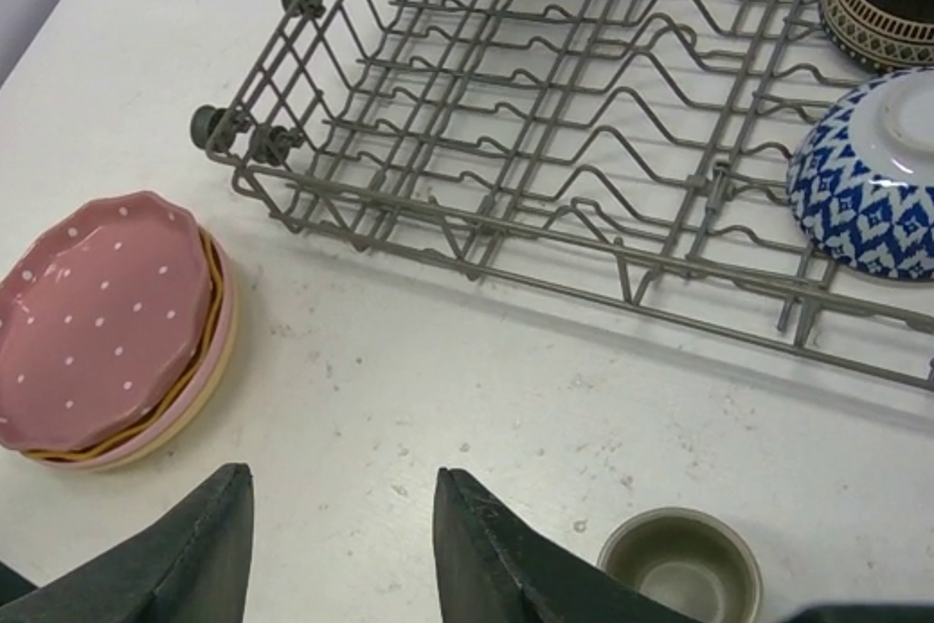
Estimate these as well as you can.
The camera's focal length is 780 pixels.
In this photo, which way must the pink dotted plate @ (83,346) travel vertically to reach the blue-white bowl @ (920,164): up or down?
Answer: up
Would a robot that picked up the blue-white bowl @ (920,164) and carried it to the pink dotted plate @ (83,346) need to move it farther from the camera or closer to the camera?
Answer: farther
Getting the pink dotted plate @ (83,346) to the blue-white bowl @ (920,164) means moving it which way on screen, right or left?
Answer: right
